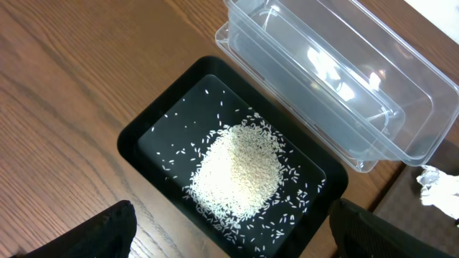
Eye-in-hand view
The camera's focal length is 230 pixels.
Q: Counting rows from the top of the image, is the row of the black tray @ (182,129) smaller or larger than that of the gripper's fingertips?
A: Smaller.
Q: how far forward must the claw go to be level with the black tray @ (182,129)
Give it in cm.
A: 24 centimeters.
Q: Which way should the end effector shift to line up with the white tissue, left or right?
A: Right.
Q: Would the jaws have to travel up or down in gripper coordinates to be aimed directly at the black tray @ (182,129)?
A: Down.
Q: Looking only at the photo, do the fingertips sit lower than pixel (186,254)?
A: No.
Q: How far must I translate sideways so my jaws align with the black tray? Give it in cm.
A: Left 7 centimeters.
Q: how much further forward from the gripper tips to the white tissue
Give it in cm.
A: 20 centimeters.
